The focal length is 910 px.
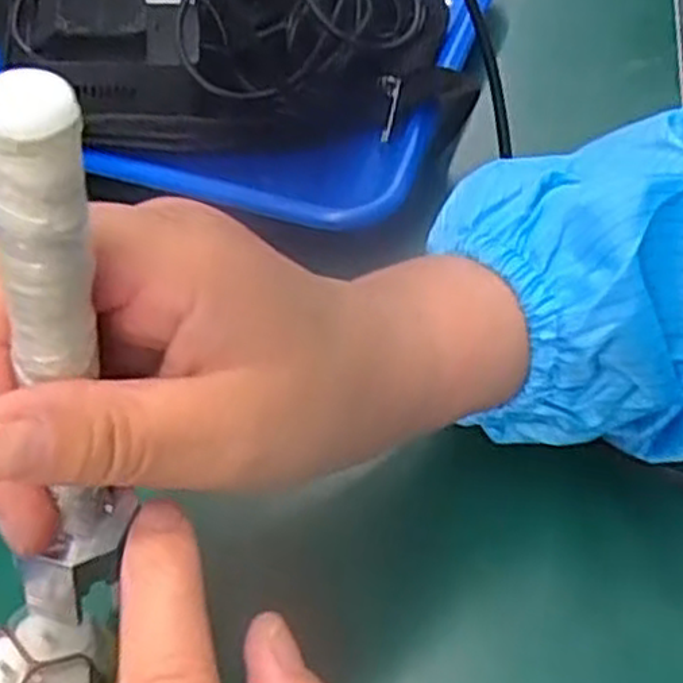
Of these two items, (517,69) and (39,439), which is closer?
(39,439)

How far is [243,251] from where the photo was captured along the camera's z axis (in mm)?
205

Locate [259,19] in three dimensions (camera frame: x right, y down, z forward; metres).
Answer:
(-0.039, -0.155, 0.425)

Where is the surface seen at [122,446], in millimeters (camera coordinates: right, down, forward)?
(-45, 21, 189)

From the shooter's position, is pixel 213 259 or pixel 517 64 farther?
pixel 517 64

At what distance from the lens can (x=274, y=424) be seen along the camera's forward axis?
0.684 ft

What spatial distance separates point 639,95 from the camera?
47.9 cm

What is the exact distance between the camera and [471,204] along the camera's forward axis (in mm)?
304

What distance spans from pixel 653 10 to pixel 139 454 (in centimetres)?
43.0

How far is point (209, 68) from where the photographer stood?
1.443ft

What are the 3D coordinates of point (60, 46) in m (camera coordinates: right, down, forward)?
(-0.127, -0.133, 0.400)

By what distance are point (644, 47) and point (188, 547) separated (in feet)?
1.318

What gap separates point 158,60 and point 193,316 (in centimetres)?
25.3

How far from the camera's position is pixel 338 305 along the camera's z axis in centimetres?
22.6

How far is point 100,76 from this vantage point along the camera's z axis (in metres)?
0.409

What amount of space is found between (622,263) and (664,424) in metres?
0.074

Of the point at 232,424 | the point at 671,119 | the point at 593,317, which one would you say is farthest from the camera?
the point at 671,119

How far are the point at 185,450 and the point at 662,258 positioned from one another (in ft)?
0.561

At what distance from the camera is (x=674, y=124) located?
324 millimetres

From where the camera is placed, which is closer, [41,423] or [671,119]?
[41,423]

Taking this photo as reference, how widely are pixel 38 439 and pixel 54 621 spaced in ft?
0.278

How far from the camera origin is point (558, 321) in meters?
0.267

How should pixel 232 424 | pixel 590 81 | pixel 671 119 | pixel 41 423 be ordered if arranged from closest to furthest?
1. pixel 41 423
2. pixel 232 424
3. pixel 671 119
4. pixel 590 81
